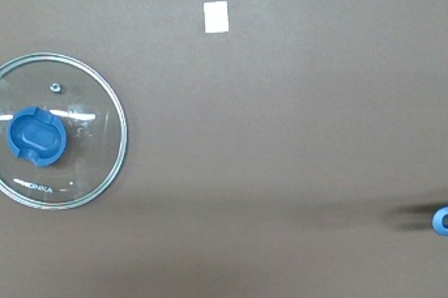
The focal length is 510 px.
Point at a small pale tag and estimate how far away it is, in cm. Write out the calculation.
Location: (217, 16)
Opposite edges: (215, 2), (217, 33)
Size in the image = √((217 - 215)² + (33 - 2)²) = 31 px
True size ≈ 3.2 cm
Distance = focal length × true size / size in the image = 510 × 3.2 / 31 = 52.6 cm
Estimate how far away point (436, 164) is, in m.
0.566
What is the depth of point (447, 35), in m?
0.532
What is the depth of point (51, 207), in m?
0.579
